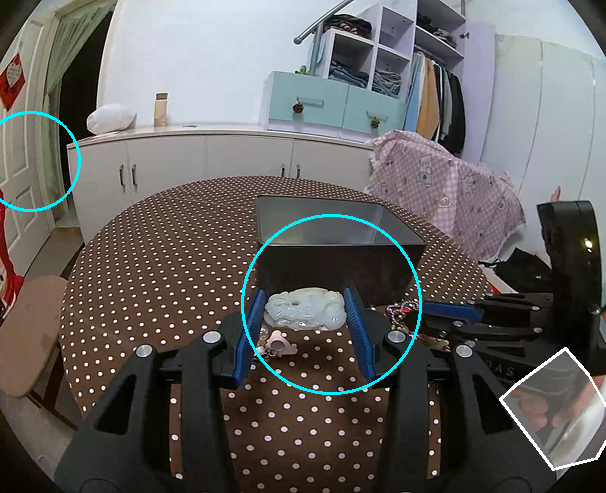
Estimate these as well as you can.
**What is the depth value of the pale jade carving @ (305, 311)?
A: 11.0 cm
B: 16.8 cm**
A

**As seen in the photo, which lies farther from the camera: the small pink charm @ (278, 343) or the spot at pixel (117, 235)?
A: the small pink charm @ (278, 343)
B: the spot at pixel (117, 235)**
B

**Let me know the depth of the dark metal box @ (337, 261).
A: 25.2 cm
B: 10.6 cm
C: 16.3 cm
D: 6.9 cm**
C

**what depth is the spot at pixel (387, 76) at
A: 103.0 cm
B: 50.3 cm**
A

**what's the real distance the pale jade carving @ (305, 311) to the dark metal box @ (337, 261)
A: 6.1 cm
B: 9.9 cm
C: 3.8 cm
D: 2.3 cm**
A

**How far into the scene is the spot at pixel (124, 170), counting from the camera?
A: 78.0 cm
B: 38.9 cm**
A

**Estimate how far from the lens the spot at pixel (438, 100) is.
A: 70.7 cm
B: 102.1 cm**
B

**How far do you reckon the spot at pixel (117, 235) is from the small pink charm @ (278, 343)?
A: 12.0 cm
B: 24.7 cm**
B

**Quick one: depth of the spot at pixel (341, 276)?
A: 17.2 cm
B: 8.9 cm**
A

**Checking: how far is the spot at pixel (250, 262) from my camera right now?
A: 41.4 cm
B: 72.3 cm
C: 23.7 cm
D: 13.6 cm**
C

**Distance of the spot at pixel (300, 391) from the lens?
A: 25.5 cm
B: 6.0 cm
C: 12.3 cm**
C

